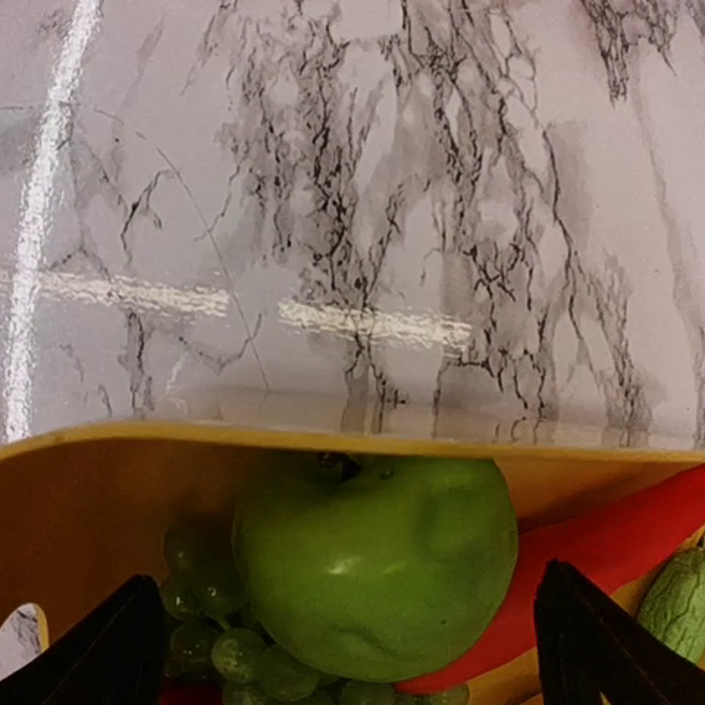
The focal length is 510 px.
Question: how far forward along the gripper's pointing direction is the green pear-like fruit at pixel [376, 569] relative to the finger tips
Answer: ~0.006 metres

